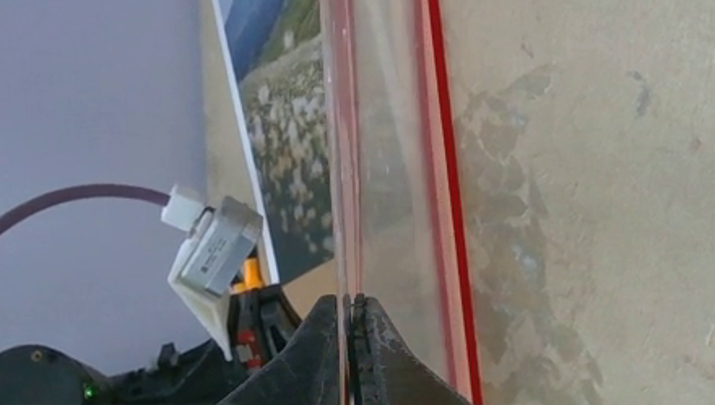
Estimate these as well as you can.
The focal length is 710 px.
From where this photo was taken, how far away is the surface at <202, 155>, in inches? I'd say 34.0 inches.
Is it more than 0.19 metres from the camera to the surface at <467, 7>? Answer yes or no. Yes.
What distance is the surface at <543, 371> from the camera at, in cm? The camera is 35.1 centimetres from the surface at <543, 371>.
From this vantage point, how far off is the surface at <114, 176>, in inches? Estimated at 32.3 inches.
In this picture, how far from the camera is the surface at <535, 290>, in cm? It's 34.9 centimetres away.
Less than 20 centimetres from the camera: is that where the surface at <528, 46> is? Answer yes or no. No.
